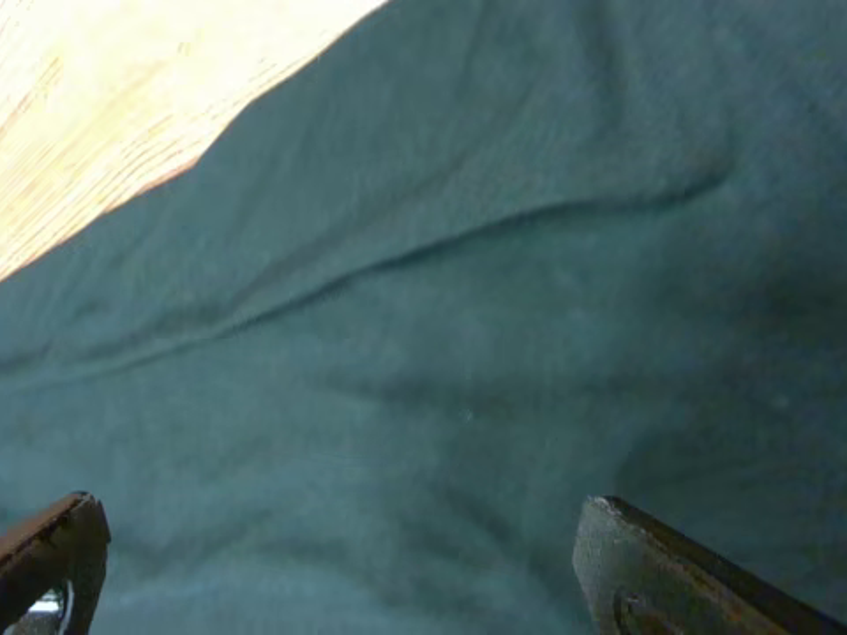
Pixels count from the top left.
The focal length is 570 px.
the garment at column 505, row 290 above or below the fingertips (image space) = above
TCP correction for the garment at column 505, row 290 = 4.8 cm right / 0.8 cm up
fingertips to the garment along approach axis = 8.5 cm
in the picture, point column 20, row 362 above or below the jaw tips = above
